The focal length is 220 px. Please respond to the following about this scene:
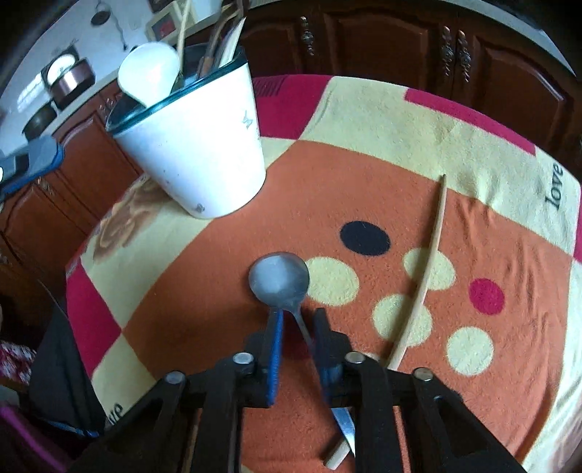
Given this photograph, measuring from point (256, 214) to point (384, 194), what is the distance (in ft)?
0.348

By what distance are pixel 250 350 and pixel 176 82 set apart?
0.682ft

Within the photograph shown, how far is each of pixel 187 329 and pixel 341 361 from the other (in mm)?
112

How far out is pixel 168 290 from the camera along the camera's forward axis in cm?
16.0

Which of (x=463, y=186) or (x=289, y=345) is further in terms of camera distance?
(x=463, y=186)

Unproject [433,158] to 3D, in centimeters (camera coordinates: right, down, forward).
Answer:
(13.2, -9.4, 16.6)

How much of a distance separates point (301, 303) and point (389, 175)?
13.5 centimetres

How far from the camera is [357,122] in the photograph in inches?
7.75

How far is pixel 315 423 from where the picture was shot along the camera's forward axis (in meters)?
0.098

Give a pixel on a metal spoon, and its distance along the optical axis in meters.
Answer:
(280,280), 0.141 meters

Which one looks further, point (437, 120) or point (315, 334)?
point (437, 120)

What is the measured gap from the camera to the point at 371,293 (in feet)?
0.430

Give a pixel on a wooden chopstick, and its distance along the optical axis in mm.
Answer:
(421,283), 124 mm

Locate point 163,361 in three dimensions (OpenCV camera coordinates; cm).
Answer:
(-9.4, 7.4, 13.1)

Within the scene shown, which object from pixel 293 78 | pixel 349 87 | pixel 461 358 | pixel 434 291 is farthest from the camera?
pixel 293 78

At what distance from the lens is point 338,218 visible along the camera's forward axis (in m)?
0.163

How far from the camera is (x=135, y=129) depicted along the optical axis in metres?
0.093

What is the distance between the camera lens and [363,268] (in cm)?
14.0

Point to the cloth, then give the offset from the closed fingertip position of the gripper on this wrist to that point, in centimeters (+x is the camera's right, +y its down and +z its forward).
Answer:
[363,163], offset (6.4, -12.5, 5.9)

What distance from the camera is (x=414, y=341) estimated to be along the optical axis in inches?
4.29
